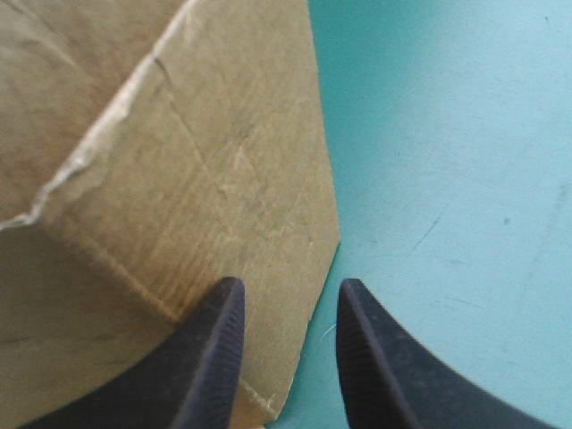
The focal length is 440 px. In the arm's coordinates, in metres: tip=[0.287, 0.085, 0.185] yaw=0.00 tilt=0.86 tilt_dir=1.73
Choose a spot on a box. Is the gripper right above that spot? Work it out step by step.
Box: pixel (180, 179)
Going straight down, the gripper lands at: (325, 365)
Error right in the picture ~ -0.015 m
Error up in the picture ~ 0.016 m
Picture right, in the arm's axes = (cos(yaw), sin(yaw)) = (cos(0.00), sin(0.00)) = (1.000, 0.000)
Picture up, in the arm's axes = (-sin(yaw), cos(yaw)) = (0.000, 1.000)
Move = error right * picture right + error up * picture up = -0.015 * (1.000, 0.000) + 0.016 * (0.000, 1.000) = (-0.015, 0.016) m
Target = tip + move = (0.287, 0.085) + (-0.015, 0.016) = (0.272, 0.101) m
Length of the move = sqrt((-0.015)**2 + 0.016**2) = 0.022 m
Lined up (within 0.02 m)? 0.022 >= 0.02, so no
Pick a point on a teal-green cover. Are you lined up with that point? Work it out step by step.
Teal-green cover: pixel (447, 134)
Going straight down, the gripper lands at: (325, 365)
Error right in the picture ~ 0.081 m
Error up in the picture ~ 0.139 m
Picture right, in the arm's axes = (cos(yaw), sin(yaw)) = (cos(0.00), sin(0.00)) = (1.000, 0.000)
Picture up, in the arm's axes = (-sin(yaw), cos(yaw)) = (0.000, 1.000)
Move = error right * picture right + error up * picture up = 0.081 * (1.000, 0.000) + 0.139 * (0.000, 1.000) = (0.081, 0.139) m
Target = tip + move = (0.287, 0.085) + (0.081, 0.139) = (0.368, 0.224) m
Length of the move = sqrt(0.081**2 + 0.139**2) = 0.161 m
Lined up (within 0.02 m)? 0.161 >= 0.02, so no
